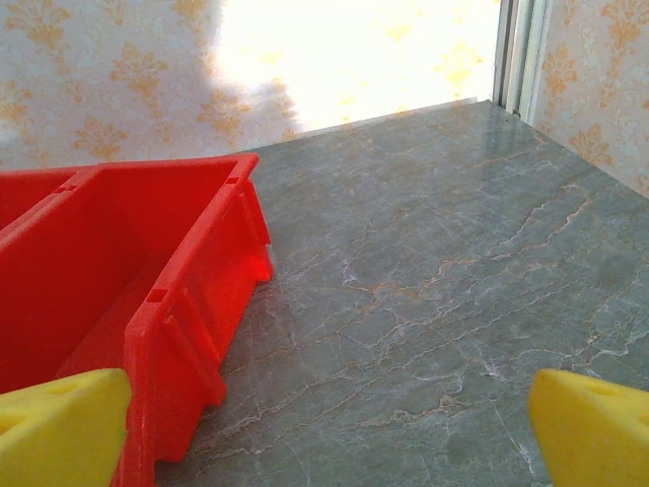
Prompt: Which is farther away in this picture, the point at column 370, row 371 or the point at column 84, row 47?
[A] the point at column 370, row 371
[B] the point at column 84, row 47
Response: B

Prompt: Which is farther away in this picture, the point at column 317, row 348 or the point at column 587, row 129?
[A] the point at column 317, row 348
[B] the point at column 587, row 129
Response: B

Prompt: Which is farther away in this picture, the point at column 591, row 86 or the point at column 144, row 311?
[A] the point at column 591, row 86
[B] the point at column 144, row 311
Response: A

